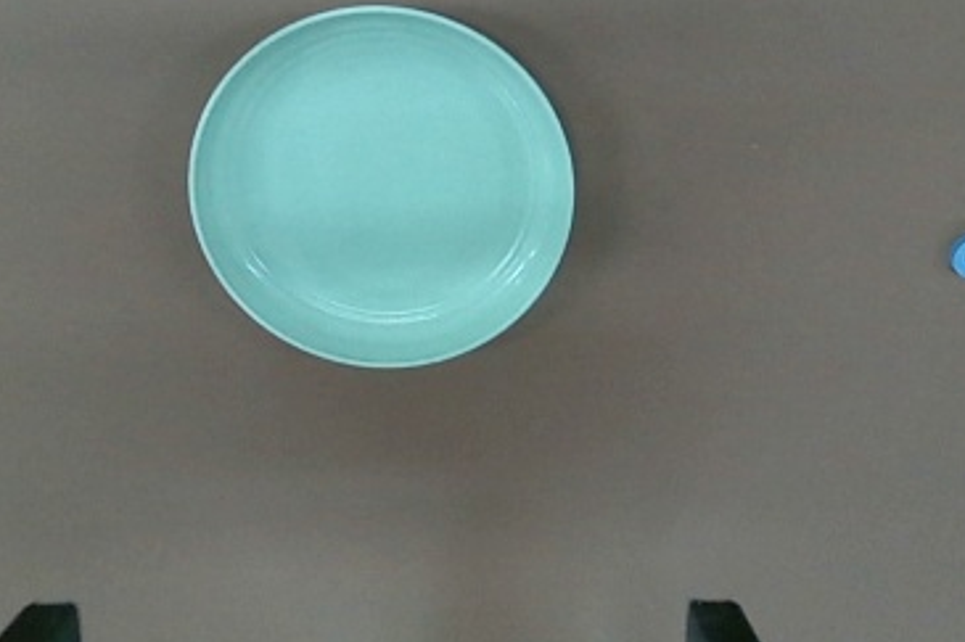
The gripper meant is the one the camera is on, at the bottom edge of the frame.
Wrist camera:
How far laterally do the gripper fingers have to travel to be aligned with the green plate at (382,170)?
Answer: Left by 2.8 cm.
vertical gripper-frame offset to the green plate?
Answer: Up by 6.3 cm.
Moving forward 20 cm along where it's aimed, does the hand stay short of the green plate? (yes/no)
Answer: Yes.
